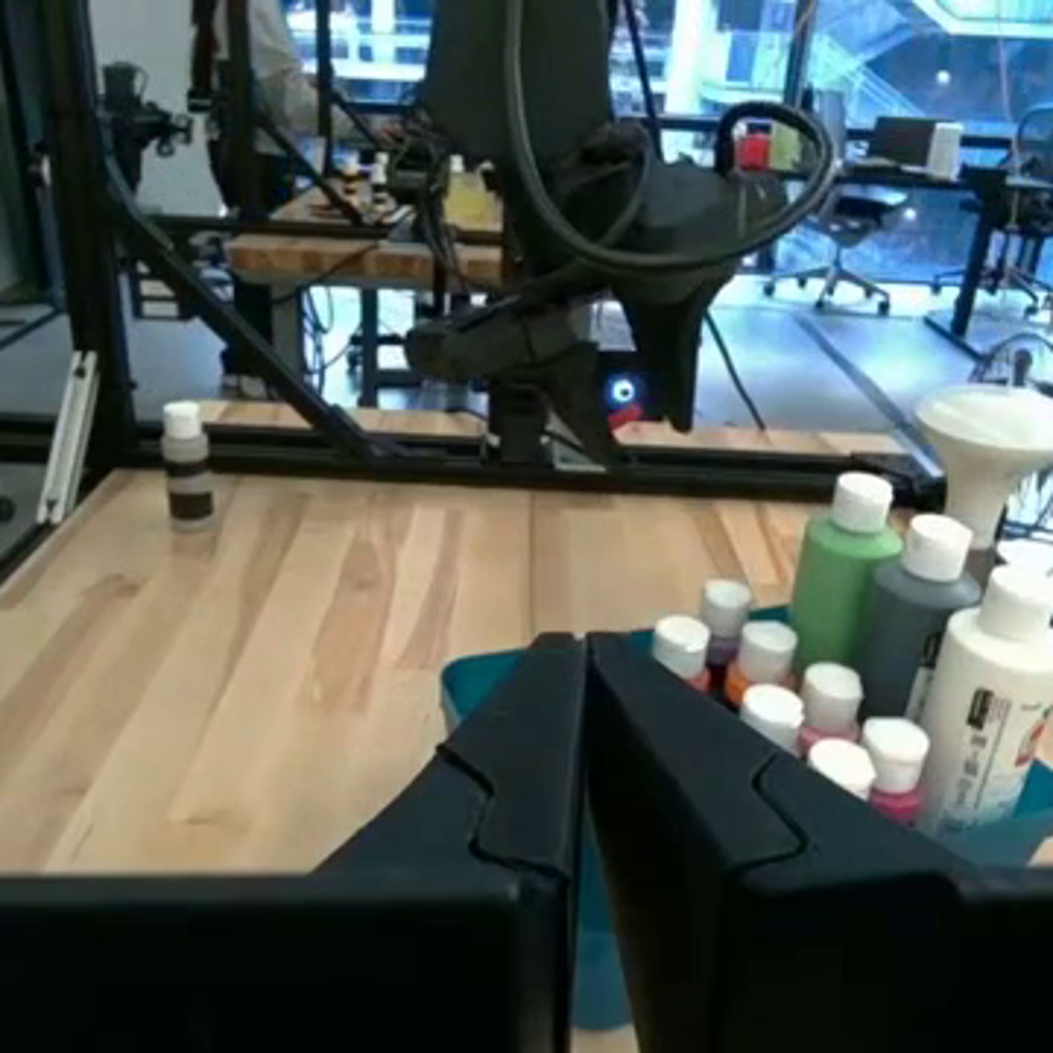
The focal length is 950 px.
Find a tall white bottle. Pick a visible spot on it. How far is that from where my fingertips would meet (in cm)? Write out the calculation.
Where the fingertips would meet: pixel (601, 685), depth ≈ 10.9 cm
Tall white bottle: pixel (1004, 656), depth ≈ 39.4 cm
Ahead = object depth − fingertip depth = 39.4 − 10.9 = 28.5 cm
Right of the fingertips ≈ 19.6 cm
Down from the fingertips ≈ 3.7 cm
Total distance = √(ahead² + right² + down²) = √(28.5² + 19.6² + 3.7²) = 34.8 cm
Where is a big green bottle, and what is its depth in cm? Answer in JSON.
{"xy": [849, 545], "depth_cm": 47.7}
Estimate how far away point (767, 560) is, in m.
0.757
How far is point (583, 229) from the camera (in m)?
0.378
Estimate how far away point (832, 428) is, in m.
3.115
